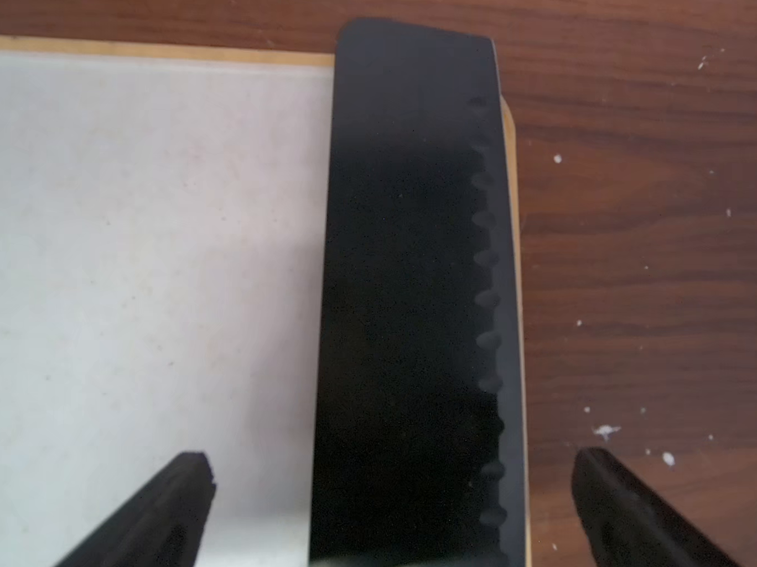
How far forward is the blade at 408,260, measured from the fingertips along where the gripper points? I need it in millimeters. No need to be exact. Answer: The blade at 408,260 is 47 mm ahead.
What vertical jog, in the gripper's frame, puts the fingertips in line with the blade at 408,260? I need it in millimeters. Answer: Shift 29 mm up.
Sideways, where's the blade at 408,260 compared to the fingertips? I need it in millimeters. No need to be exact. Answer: Best guess: 10 mm to the right.
